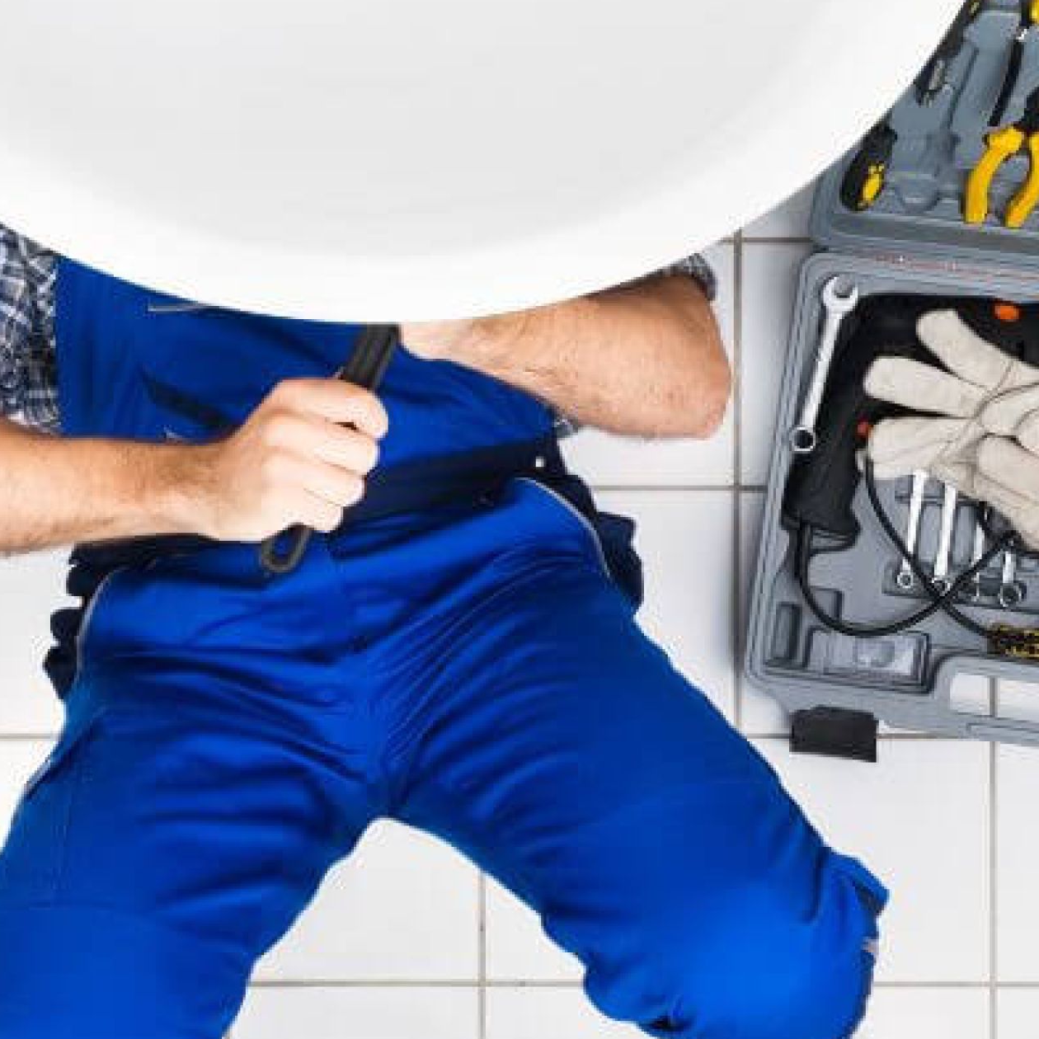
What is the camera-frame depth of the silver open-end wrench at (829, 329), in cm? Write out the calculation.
Opposite edges: (844, 277), (792, 451)
Physical size across the view ≈ 15.0 cm
Size in pixels = √((844 - 792)² + (451 - 277)²) = 182 px
Focal length ≈ 1700 px
Depth = focal length × physical size / size in pixels = 1700 × 15.0 / 182 = 140.1 cm
